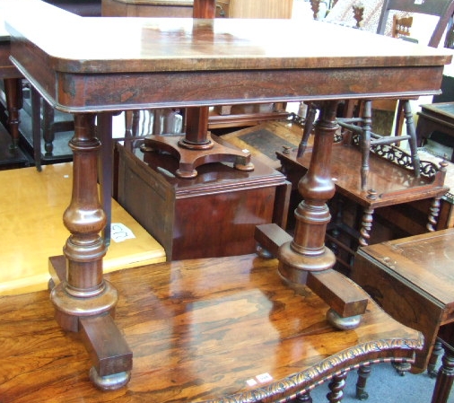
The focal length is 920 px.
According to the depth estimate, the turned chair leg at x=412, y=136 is 3.58 metres from the camera.
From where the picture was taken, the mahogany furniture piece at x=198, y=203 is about 2.95 metres away.
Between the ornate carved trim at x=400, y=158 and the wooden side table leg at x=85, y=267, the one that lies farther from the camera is the ornate carved trim.
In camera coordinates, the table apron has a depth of 2.18 metres.
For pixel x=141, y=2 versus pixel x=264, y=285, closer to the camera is pixel x=264, y=285.
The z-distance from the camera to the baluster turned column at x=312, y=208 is 2.62 metres.
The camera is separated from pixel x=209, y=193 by 2.95 metres.
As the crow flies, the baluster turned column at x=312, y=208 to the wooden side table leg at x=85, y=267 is 0.69 metres.
